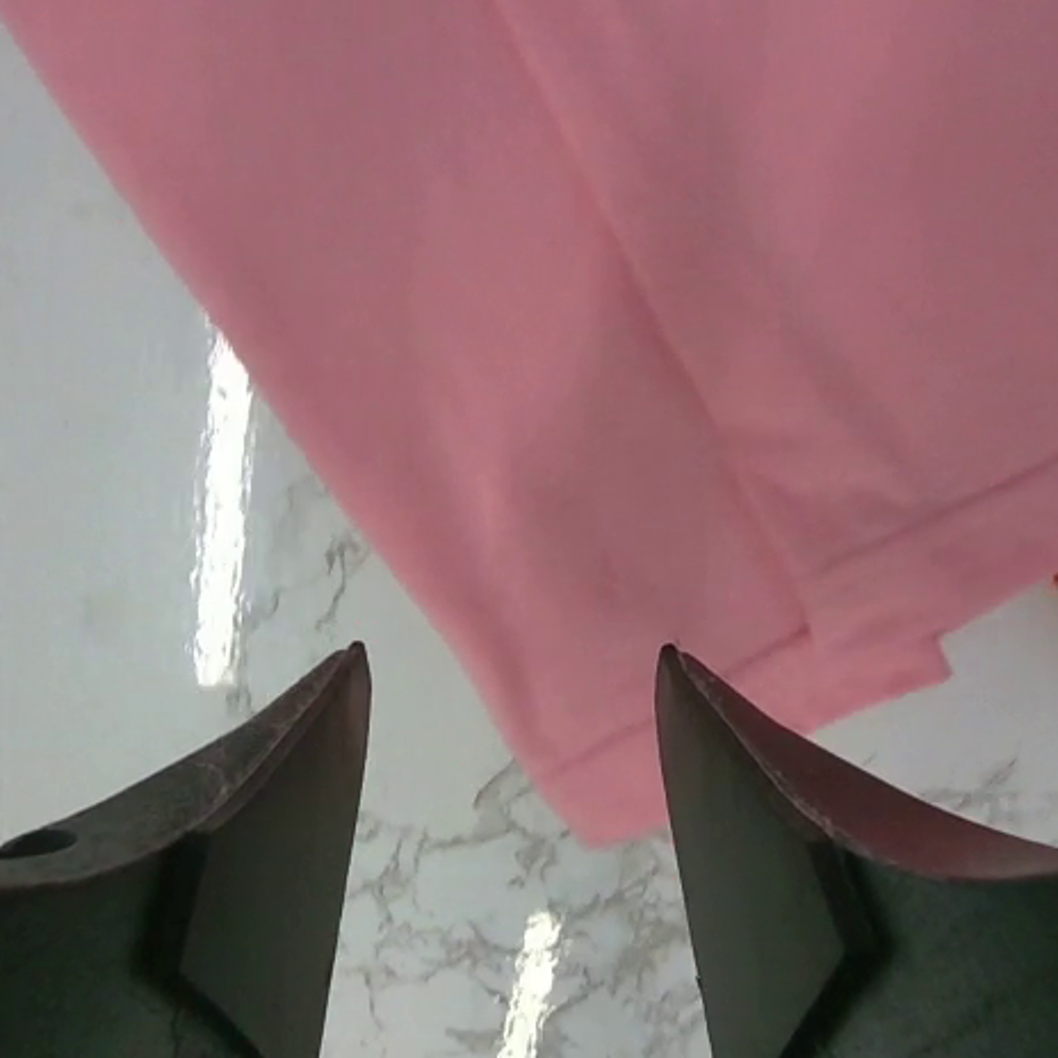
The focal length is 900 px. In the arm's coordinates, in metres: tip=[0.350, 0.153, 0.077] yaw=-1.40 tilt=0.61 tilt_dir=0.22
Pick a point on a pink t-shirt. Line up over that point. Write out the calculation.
Pink t-shirt: at (749, 331)
Where the gripper would land: (521, 568)
Gap right in the image ≈ 0.050 m
Gap up in the image ≈ 0.054 m
Image right, in the arm's axes = (cos(yaw), sin(yaw)) = (cos(-1.40), sin(-1.40)) = (0.170, -0.985)
Image up, in the arm's axes = (-sin(yaw), cos(yaw)) = (0.985, 0.170)
Move = gap right · image right + gap up · image up = 0.050 · (0.170, -0.985) + 0.054 · (0.985, 0.170) = (0.062, -0.040) m
Target = tip + move = (0.350, 0.153) + (0.062, -0.040) = (0.412, 0.113) m
Length of the move = √(0.062² + (-0.040)²) = 0.074 m
Lined up before moving (within 0.02 m)? 0.074 ≥ 0.02, so no
